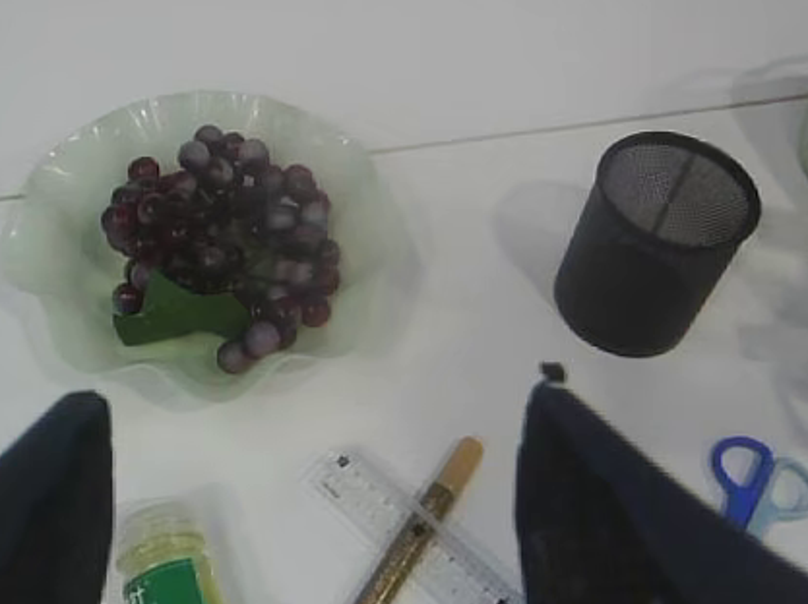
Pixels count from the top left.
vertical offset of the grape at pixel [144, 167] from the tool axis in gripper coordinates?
108 millimetres down

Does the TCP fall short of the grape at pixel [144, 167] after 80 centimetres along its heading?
nope

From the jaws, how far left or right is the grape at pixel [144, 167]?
95 millimetres left

